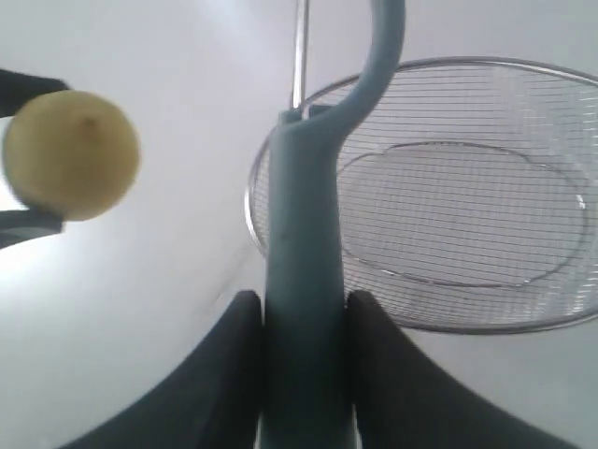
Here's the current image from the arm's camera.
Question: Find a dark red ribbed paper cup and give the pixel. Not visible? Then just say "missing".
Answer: missing

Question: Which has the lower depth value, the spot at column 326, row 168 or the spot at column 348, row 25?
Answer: spot at column 326, row 168

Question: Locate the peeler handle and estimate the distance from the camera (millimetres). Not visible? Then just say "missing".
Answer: column 304, row 281, 104 mm

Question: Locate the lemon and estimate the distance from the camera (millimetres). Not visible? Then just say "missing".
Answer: column 70, row 154, 196 mm

